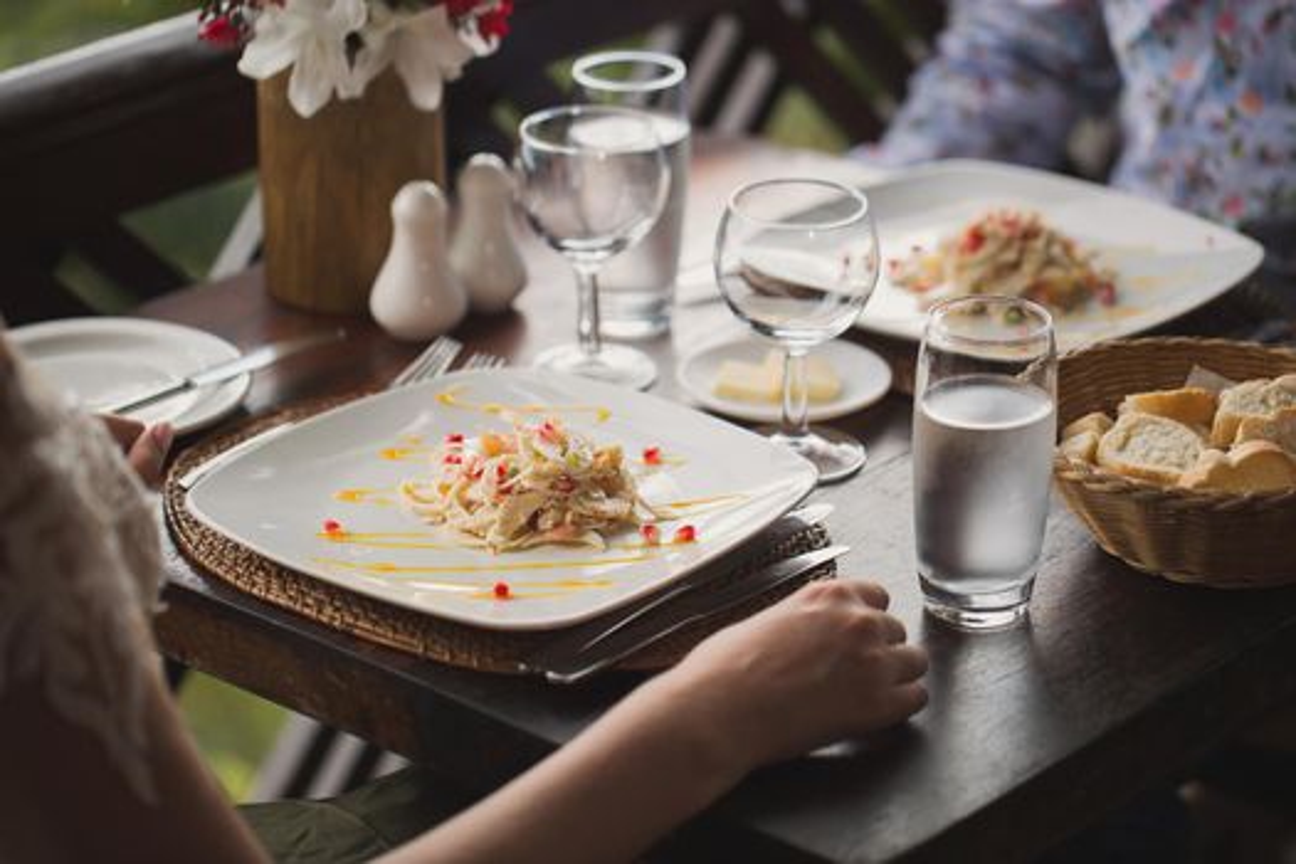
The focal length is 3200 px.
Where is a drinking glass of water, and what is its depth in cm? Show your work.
Position in the image: (983, 457)
Opposite edges: (973, 628), (991, 297)
Size in pixels = sqrt((991 - 973)^2 + (628 - 297)^2) = 331 px
Real size: about 15.9 cm
Depth = focal length * real size / size in pixels = 3200 * 15.9 / 331 = 153.7 cm
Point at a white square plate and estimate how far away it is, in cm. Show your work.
Position in the image: (455, 573)
Opposite edges: (188, 504), (810, 485)
Size in pixels = sqrt((810 - 188)^2 + (504 - 485)^2) = 622 px
Real size: about 31.9 cm
Depth = focal length * real size / size in pixels = 3200 * 31.9 / 622 = 164.1 cm
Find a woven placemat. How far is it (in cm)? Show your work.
Position in the image: (401, 618)
Opposite edges: (174, 534), (830, 573)
Size in pixels = sqrt((830 - 174)^2 + (573 - 534)^2) = 657 px
Real size: about 31.9 cm
Depth = focal length * real size / size in pixels = 3200 * 31.9 / 657 = 155.4 cm
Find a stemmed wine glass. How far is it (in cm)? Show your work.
Position in the image: (801, 290)
Opposite edges: (788, 181), (820, 480)
Size in pixels = sqrt((820 - 788)^2 + (480 - 181)^2) = 301 px
Real size: about 15.7 cm
Depth = focal length * real size / size in pixels = 3200 * 15.7 / 301 = 166.9 cm
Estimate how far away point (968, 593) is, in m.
1.549
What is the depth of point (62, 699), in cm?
127.5
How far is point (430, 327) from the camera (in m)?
1.882
